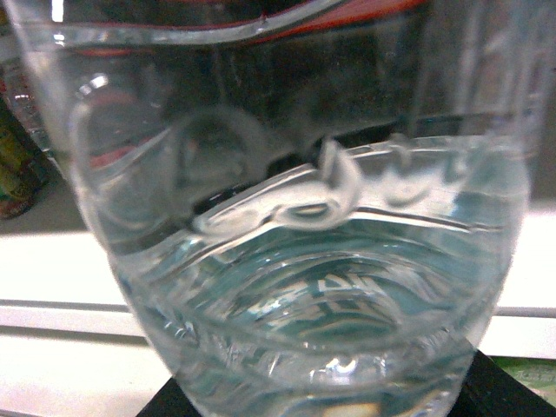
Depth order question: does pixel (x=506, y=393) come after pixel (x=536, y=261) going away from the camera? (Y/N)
N
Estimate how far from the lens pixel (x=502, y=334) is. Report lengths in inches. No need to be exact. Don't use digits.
nine inches
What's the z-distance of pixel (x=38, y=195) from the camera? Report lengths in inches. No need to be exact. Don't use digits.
twenty-two inches
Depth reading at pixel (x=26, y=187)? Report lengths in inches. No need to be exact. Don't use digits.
twenty-one inches
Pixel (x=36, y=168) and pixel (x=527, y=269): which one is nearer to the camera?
pixel (x=527, y=269)
